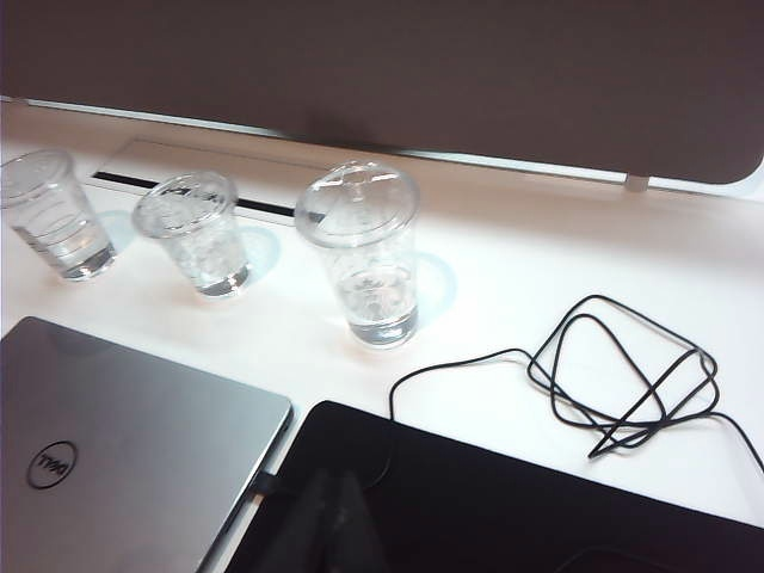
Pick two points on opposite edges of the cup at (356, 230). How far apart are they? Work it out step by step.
Physical span ≈ 15.1 cm
Edges: (355, 334), (357, 162)
Span in the image = √((357 - 355)² + (334 - 162)²) = 172 px
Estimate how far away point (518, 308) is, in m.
0.502
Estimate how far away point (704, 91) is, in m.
0.466
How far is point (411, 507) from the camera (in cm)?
39.0
